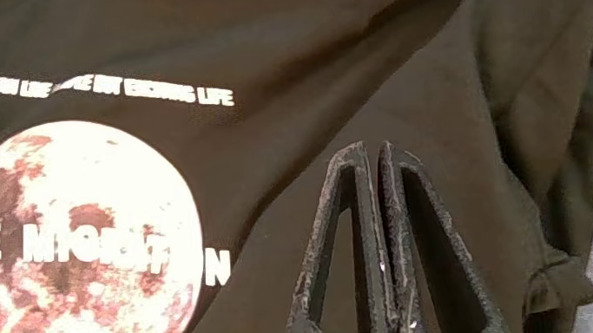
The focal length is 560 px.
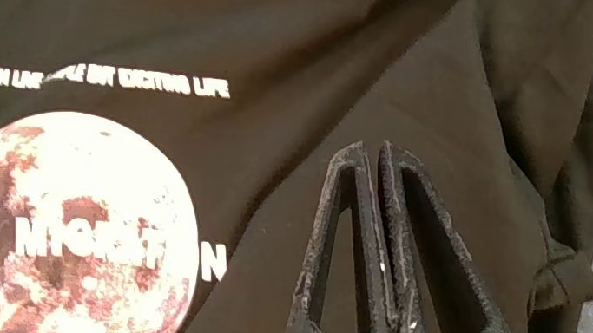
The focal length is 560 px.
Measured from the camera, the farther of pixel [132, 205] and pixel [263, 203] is pixel [132, 205].
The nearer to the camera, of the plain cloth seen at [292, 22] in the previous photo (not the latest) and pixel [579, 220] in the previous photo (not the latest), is pixel [579, 220] in the previous photo (not the latest).
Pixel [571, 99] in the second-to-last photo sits 18.2 centimetres from the camera.
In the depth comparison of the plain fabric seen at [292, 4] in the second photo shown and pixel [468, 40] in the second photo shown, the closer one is pixel [468, 40] in the second photo shown.
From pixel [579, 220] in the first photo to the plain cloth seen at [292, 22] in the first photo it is 13.6 centimetres.
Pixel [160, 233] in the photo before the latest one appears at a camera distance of 26.5 centimetres.
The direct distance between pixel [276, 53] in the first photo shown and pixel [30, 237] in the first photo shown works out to 15.0 centimetres.
